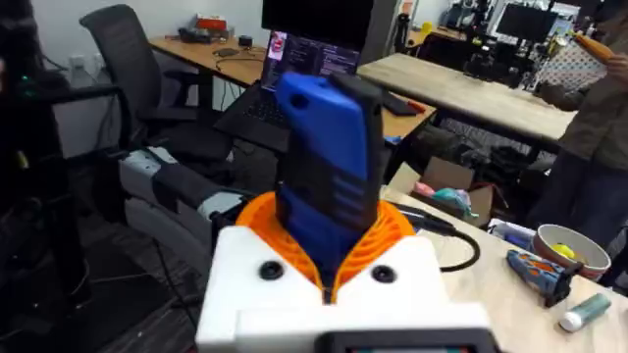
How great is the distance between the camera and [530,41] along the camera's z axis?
3.99 meters

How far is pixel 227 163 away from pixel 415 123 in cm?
124.3

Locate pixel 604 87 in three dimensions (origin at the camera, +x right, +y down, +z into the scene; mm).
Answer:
(1023, -296, 1278)

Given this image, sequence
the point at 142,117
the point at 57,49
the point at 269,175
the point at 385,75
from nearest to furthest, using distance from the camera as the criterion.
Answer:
the point at 142,117
the point at 57,49
the point at 385,75
the point at 269,175

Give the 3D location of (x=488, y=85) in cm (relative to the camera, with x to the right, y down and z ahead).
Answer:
(119.8, -59.9, 253.0)

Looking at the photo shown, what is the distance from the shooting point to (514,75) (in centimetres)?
275.9

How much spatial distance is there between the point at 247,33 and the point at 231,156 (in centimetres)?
95.5

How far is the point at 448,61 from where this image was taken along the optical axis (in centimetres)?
415.3

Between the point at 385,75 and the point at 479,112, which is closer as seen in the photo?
the point at 479,112

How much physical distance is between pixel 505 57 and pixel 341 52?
368.2 centimetres

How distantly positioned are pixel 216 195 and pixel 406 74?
2.21 metres

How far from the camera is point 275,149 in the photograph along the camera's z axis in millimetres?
1019

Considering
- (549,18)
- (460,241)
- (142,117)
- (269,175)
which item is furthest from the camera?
(549,18)

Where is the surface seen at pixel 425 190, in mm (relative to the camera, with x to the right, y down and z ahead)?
(308, 58, 1031)

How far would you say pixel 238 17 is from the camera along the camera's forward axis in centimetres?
253.7

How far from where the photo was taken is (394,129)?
58.94 inches

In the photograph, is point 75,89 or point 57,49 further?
point 57,49

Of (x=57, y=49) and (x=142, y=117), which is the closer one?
(x=142, y=117)

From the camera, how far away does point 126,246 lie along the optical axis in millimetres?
1759

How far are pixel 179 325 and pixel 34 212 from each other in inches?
26.31

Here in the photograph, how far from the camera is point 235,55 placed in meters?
2.06

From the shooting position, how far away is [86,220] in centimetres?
186.6

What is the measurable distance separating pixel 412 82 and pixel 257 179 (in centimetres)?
117.5
